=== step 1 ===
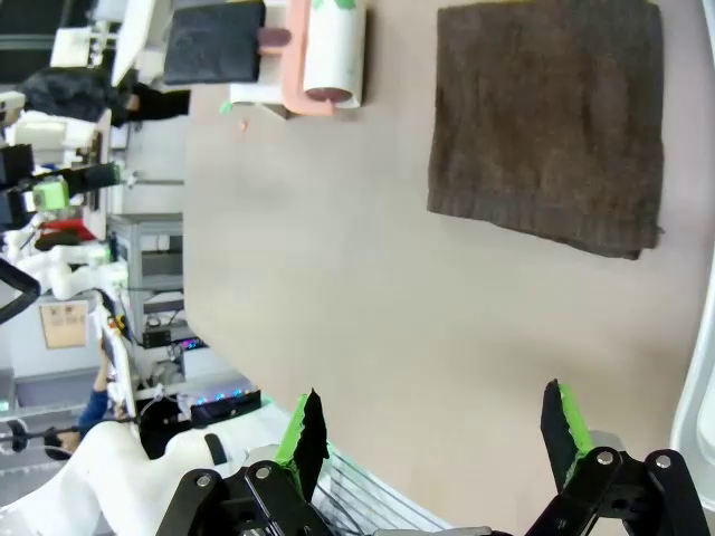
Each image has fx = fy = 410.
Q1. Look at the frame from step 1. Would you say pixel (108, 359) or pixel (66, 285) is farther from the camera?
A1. Pixel (108, 359)

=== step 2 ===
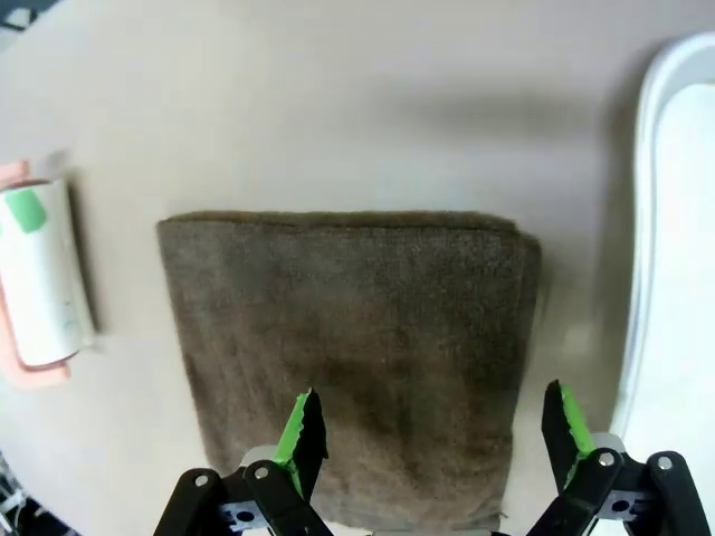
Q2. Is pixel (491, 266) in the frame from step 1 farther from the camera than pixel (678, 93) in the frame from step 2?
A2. Yes

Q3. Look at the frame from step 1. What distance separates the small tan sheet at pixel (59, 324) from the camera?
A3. 2.231m

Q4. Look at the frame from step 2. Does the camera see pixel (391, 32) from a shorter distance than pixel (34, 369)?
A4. Yes

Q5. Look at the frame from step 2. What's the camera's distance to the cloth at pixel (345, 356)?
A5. 0.163m

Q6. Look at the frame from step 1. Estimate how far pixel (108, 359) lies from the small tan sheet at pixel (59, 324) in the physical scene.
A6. 0.511m

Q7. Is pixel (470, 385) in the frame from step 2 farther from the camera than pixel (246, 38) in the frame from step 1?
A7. No

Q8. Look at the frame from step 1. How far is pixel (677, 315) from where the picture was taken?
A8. 0.174m

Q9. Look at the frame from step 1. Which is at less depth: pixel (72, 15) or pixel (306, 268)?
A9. Pixel (306, 268)

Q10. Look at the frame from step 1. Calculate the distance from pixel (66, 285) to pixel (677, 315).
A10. 2.076m

